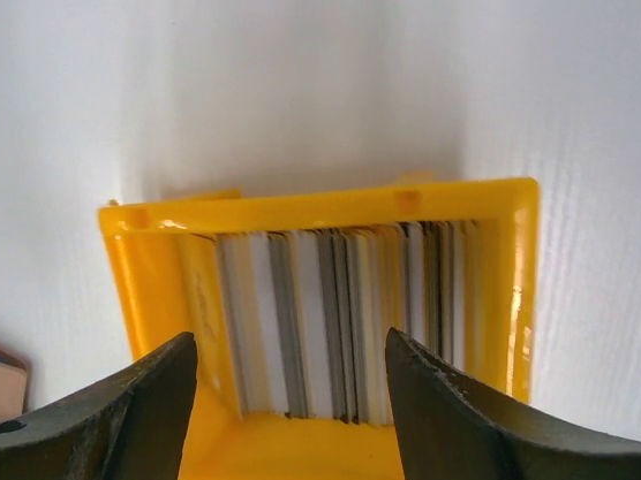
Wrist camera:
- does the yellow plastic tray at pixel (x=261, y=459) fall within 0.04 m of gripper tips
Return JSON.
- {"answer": false}
